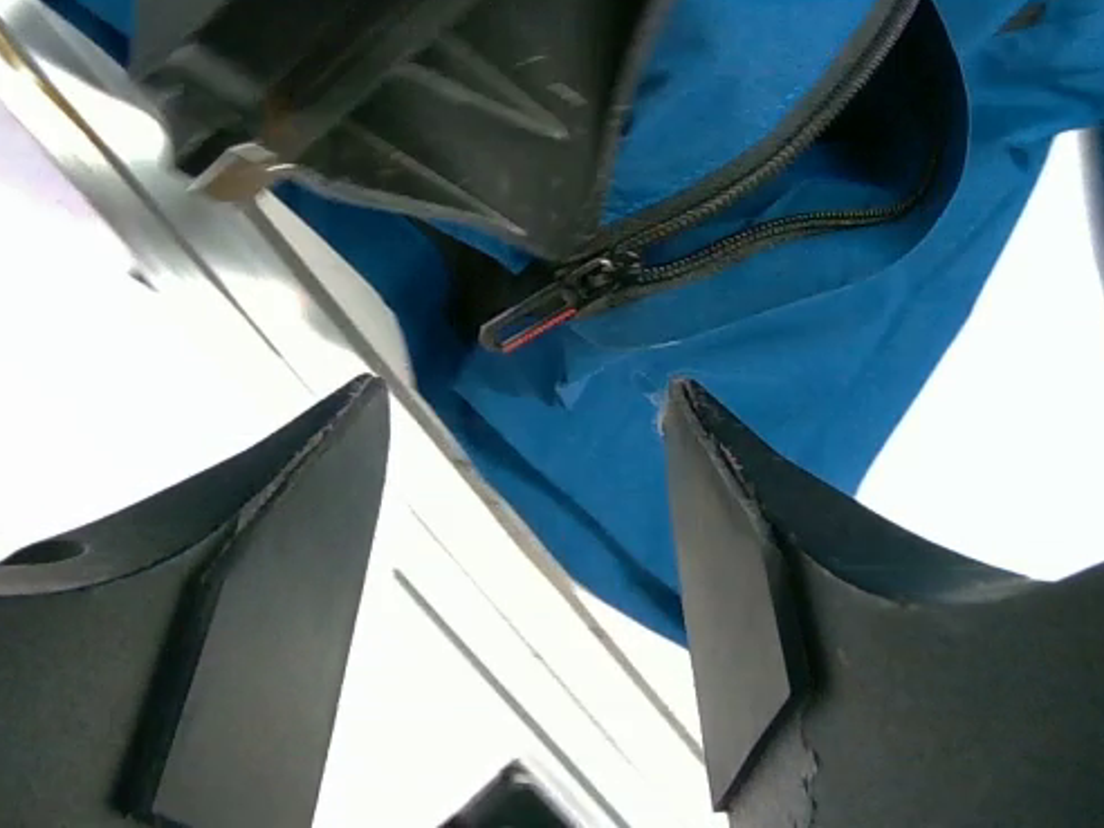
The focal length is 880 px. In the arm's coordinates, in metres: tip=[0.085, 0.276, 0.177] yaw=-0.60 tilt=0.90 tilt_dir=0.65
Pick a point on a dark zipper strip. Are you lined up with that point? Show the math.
Dark zipper strip: pixel (609, 279)
Spot straight below the gripper: (369, 327)
Error right in the image ≈ 0.030 m
Error up in the image ≈ 0.020 m
Image right, in the arm's axes = (cos(yaw), sin(yaw)) = (cos(-0.60), sin(-0.60)) = (0.825, -0.565)
Image up, in the arm's axes = (-sin(yaw), cos(yaw)) = (0.565, 0.825)
Move = error right × image right + error up × image up = 0.030 × (0.825, -0.565) + 0.020 × (0.565, 0.825) = (0.036, 0.000) m
New position = tip + move = (0.085, 0.276) + (0.036, 0.000) = (0.121, 0.276) m
Length of the move = √(0.036² + 0.000²) = 0.036 m
Lined up (within 0.02 m)? 0.036 ≥ 0.02, so no
